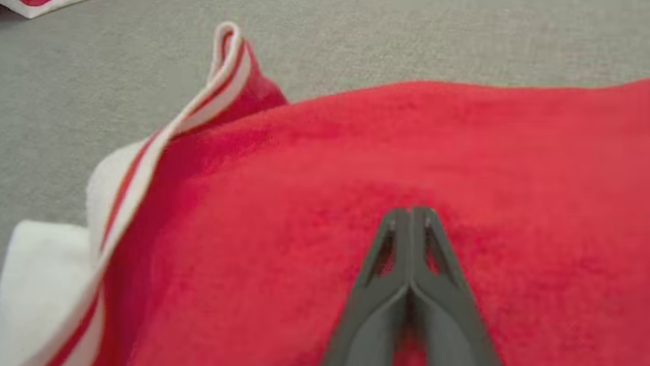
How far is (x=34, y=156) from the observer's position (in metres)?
0.23

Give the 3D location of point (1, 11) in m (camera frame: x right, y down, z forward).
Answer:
(-0.270, -0.145, 0.405)

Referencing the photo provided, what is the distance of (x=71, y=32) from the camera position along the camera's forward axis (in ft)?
1.08

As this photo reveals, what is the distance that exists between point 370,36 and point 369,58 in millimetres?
23

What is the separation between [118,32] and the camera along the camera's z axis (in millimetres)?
309

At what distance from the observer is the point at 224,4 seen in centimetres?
30.6

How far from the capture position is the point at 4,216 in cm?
20.6

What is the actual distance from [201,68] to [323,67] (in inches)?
2.76

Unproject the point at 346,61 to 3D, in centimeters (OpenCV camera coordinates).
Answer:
(1.2, -6.2, 22.4)

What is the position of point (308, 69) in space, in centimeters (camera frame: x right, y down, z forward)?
(-0.8, -5.7, 22.6)

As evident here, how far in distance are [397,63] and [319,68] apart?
0.04 metres

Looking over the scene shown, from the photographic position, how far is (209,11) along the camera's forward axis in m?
0.30

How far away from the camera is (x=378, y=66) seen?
215 mm

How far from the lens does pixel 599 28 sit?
0.20m

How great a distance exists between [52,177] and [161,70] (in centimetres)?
8.0

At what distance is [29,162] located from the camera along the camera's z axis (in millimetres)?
228
